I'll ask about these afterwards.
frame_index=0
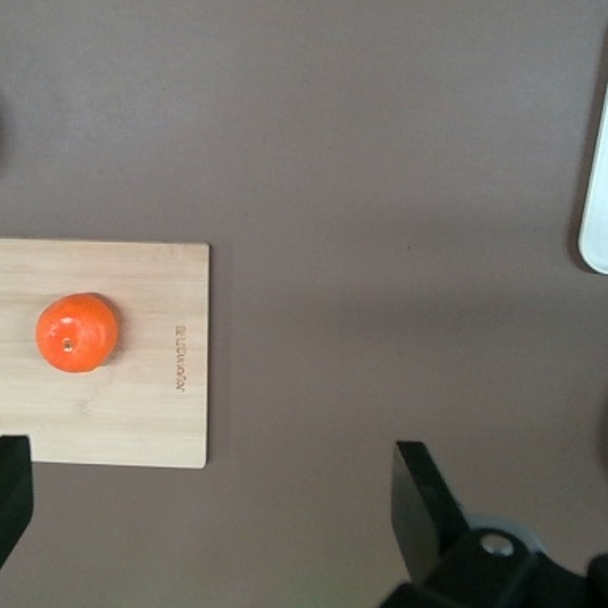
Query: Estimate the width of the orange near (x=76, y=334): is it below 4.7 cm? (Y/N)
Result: N
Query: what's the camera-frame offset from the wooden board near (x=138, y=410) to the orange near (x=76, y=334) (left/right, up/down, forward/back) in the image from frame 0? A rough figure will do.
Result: 4 cm left, 9 cm up and 7 cm back
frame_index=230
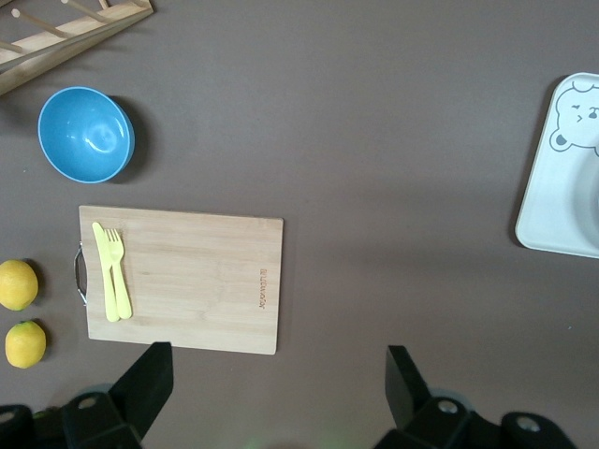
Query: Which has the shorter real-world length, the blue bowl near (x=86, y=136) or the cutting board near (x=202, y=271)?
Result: The blue bowl
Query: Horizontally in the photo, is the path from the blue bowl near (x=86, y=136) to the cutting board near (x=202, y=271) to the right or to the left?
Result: Right
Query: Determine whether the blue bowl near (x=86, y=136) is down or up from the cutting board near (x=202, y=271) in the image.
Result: Up
